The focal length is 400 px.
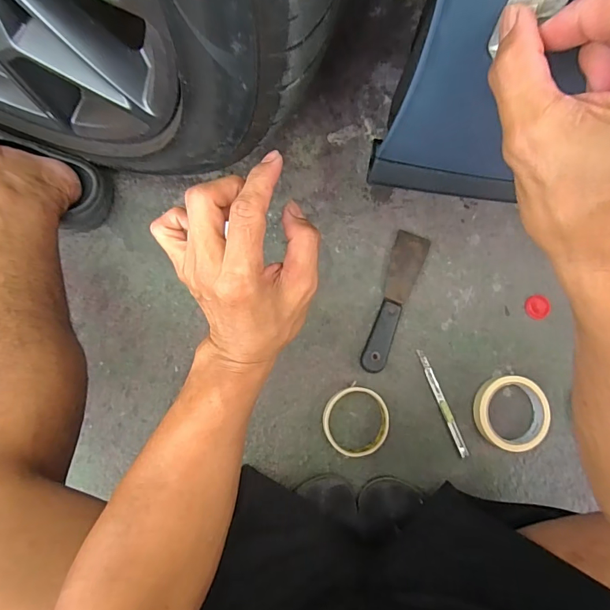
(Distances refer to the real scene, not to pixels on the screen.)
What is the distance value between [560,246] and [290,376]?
1.249ft

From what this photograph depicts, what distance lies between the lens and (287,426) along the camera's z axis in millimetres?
519

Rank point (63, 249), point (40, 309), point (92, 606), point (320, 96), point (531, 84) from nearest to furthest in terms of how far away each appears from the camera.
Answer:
1. point (531, 84)
2. point (92, 606)
3. point (40, 309)
4. point (63, 249)
5. point (320, 96)

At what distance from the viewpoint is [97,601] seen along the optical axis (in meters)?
0.229

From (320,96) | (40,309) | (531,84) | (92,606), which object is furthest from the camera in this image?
(320,96)

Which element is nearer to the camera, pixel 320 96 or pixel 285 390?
pixel 285 390

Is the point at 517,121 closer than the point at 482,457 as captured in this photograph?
Yes

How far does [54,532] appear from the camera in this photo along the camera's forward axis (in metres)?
0.296

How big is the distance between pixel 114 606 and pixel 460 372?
45.6 centimetres

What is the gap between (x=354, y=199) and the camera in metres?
0.563

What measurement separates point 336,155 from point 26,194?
1.253 ft

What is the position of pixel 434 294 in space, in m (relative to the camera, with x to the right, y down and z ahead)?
(0.179, -0.015, 0.556)

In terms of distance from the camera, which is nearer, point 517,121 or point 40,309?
point 517,121

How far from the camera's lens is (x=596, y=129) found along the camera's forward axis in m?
0.160

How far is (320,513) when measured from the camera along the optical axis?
481 millimetres

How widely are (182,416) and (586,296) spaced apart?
250 mm

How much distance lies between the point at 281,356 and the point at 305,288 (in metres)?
0.272

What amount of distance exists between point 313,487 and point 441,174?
0.378 m

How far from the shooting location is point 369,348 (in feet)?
1.726

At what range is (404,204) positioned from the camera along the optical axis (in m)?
0.569

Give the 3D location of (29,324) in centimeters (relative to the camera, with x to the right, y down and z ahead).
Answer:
(-25.5, 1.8, 37.3)

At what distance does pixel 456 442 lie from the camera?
20.87 inches

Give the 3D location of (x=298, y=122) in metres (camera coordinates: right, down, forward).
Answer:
(-0.009, -0.259, 0.573)
